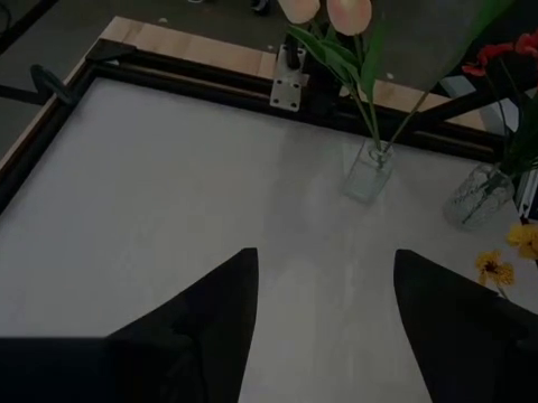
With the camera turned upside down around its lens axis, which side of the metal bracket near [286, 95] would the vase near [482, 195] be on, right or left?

left

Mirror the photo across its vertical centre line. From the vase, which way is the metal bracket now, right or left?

right

